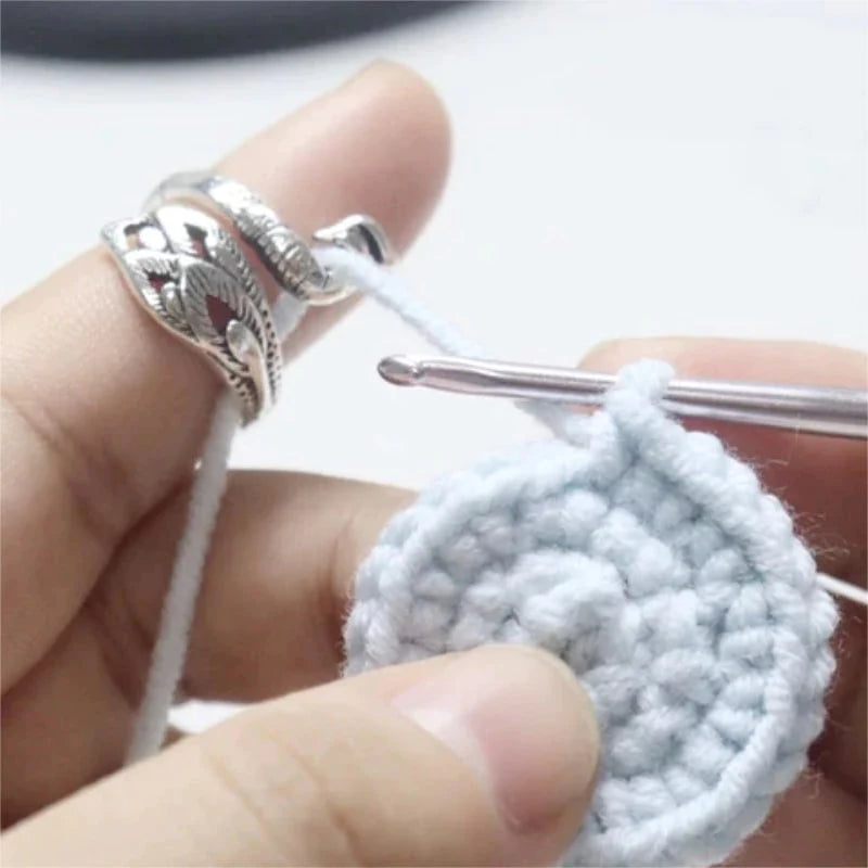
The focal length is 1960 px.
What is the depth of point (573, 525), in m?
0.149
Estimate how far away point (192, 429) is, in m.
0.184
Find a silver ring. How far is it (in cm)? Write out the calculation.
Pixel: (226, 278)
Endpoints: (106, 226), (334, 302)
Apparent span = sqrt((334 - 106)^2 + (302 - 226)^2) = 240 px
True span ≈ 2.1 cm
Depth = focal length * true span / apparent span = 1960 * 2.1 / 240 = 17.1 cm
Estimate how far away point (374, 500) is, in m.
0.191
